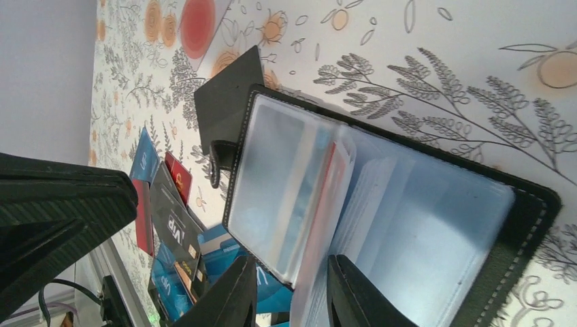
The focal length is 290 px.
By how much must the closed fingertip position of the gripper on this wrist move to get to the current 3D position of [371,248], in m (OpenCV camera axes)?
(0.034, 0.002, 0.031)

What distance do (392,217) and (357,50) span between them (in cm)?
7.7

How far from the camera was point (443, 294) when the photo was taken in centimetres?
10.9

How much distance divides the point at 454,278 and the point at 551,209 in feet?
0.127

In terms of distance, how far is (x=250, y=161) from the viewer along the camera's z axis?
0.597ft

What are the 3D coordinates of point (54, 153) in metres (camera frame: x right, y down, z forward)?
(-0.412, -0.022, 0.507)

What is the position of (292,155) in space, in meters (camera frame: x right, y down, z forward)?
(0.001, -0.006, 0.159)

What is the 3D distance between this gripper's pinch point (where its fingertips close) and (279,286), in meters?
0.095

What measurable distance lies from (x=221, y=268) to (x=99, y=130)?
356mm

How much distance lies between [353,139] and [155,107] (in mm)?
238

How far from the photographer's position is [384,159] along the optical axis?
0.399 feet

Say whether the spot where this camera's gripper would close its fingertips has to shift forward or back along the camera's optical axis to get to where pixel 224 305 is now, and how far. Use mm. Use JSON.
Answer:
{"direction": "back", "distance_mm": 34}

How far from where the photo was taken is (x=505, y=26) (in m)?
0.097

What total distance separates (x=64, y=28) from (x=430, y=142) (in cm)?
53.5

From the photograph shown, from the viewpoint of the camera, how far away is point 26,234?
10.8 cm

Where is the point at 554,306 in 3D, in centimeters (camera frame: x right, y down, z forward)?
(8.5, 4.5, 9.3)

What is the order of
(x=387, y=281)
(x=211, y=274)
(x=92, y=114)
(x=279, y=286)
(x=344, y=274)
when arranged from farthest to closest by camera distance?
(x=92, y=114) → (x=211, y=274) → (x=279, y=286) → (x=387, y=281) → (x=344, y=274)

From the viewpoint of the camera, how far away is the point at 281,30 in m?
0.168

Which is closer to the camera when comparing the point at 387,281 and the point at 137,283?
the point at 387,281

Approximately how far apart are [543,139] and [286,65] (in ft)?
0.399

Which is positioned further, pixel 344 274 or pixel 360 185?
pixel 360 185

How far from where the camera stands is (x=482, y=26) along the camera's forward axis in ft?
0.332

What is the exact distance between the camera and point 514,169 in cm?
9.8

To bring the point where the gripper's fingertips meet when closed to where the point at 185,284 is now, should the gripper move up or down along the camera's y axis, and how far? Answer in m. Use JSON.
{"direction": "down", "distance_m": 0.078}

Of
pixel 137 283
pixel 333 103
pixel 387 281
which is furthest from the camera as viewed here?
pixel 137 283

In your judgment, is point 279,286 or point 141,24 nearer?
point 279,286

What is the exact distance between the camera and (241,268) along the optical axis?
81mm
